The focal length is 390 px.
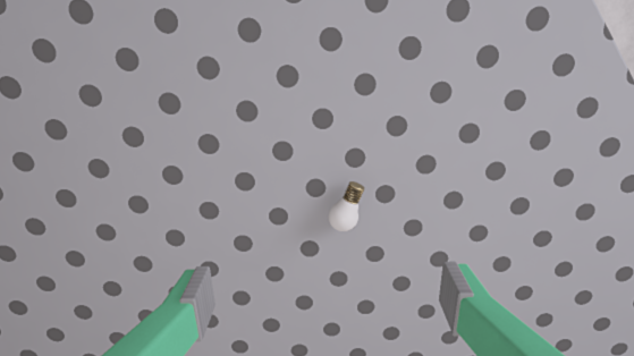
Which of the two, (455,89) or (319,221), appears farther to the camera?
(319,221)

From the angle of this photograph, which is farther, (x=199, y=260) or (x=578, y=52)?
(x=199, y=260)

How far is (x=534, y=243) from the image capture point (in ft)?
0.96

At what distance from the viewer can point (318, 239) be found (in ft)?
0.97

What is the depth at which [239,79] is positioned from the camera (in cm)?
25.3

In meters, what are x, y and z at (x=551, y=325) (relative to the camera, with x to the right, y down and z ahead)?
(0.197, 0.124, 0.322)

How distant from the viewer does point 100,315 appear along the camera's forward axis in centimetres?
32.1

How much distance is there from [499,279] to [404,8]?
21.6 centimetres

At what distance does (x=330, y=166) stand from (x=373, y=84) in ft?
0.20

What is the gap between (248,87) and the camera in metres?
0.26

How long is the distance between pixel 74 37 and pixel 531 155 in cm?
30.6

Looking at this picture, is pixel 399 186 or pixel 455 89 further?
pixel 399 186

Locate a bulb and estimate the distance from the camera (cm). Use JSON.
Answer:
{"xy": [346, 208], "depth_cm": 26.6}

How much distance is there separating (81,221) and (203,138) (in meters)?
0.11

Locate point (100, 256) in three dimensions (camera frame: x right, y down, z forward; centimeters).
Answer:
(-16.3, 5.9, 30.1)

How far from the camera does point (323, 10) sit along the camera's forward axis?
238 millimetres

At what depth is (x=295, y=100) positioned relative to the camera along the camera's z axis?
0.26m

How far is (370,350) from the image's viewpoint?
333 millimetres
